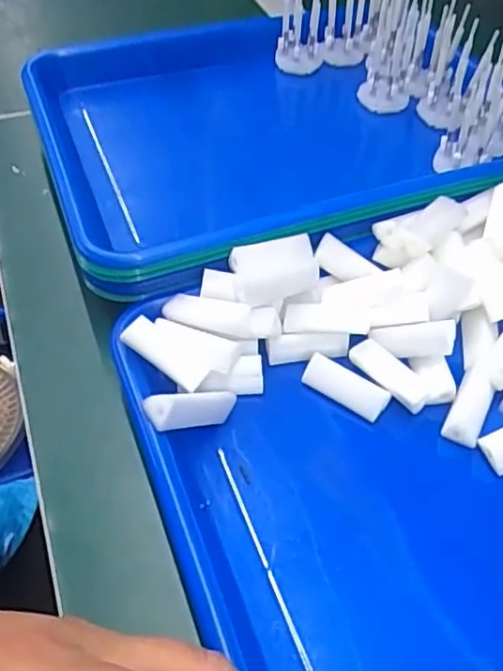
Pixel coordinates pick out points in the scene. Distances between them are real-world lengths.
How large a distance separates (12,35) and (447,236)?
52.7 centimetres

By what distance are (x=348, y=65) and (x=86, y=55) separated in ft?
0.694

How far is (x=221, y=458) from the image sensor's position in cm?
31.3

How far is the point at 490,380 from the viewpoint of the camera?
0.329m

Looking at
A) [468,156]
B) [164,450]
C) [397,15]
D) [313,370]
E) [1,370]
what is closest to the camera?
[164,450]

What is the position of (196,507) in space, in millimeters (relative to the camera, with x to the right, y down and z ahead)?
(-26, 81, 299)

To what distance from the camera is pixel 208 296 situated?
335mm

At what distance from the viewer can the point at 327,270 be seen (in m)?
0.368

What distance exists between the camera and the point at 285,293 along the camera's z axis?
0.341 m

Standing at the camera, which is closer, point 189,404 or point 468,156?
point 189,404

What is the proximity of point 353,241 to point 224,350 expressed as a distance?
0.112m

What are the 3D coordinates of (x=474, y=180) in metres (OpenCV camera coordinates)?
(0.141, -0.098, 0.391)

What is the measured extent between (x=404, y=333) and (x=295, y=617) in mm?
156

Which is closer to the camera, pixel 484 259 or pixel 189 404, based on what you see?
pixel 189 404

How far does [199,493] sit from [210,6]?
1.894 feet

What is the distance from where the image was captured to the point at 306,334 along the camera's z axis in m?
0.345

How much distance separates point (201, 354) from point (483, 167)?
22.2 cm

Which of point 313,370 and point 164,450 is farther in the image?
point 313,370

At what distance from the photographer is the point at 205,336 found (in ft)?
1.066

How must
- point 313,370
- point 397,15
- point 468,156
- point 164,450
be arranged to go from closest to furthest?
point 164,450
point 313,370
point 468,156
point 397,15

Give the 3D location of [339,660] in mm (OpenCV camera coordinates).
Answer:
(37, 136, 264)

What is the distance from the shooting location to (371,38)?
514 mm

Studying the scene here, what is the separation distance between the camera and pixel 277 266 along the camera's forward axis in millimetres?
336
